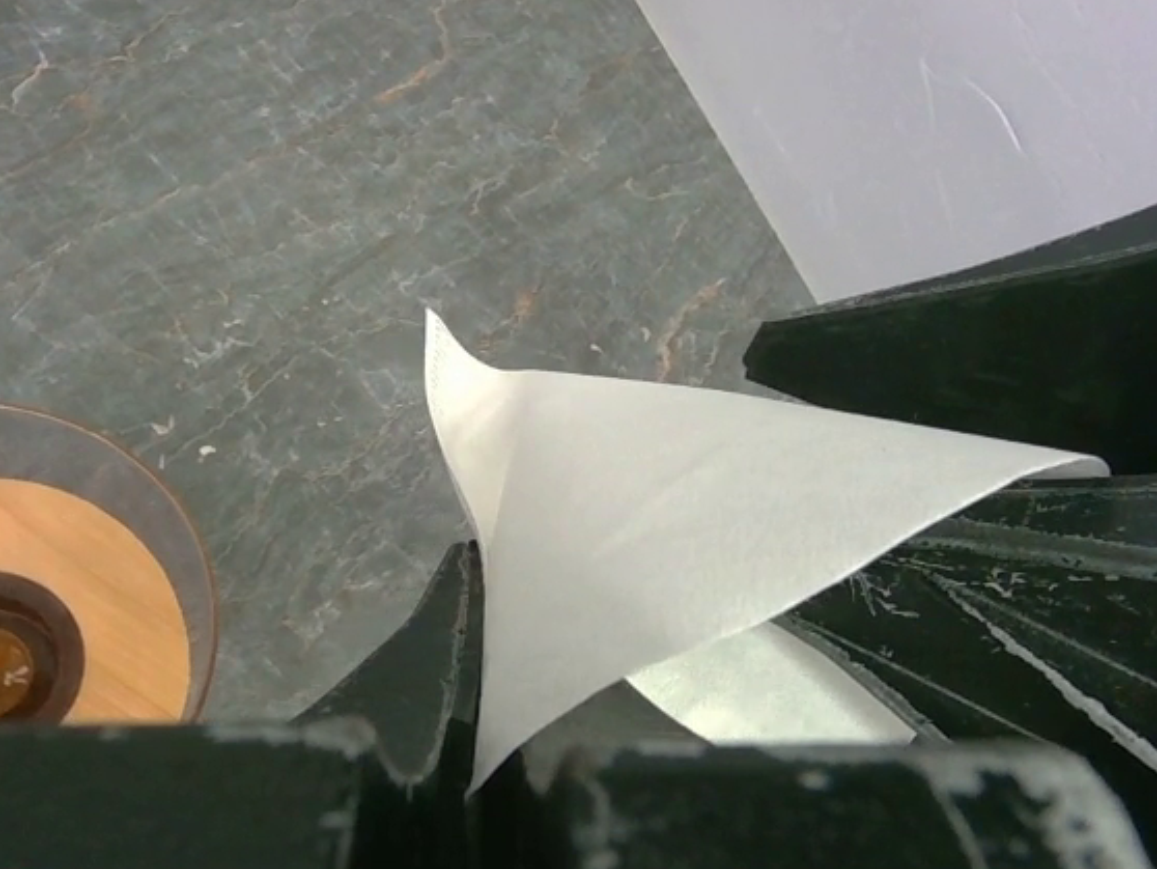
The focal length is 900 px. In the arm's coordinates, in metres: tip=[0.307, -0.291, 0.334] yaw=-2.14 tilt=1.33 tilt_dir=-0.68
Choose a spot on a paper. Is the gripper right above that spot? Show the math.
Paper: pixel (676, 505)
Going straight down, the gripper lands at: (488, 566)
Error right in the picture ≈ 0.006 m
Error up in the picture ≈ -0.003 m
Picture right, in the arm's axes = (cos(yaw), sin(yaw)) = (cos(-2.14), sin(-2.14)) = (-0.539, -0.842)
Picture up, in the arm's axes = (-sin(yaw), cos(yaw)) = (0.842, -0.539)
Move = error right × picture right + error up × picture up = 0.006 × (-0.539, -0.842) + (-0.003) × (0.842, -0.539) = (-0.006, -0.003) m
New position = tip + move = (0.307, -0.291) + (-0.006, -0.003) = (0.301, -0.294) m
Length of the move = √((-0.006)² + (-0.003)²) = 0.007 m
Lined up (within 0.02 m)? 0.007 < 0.02, so yes
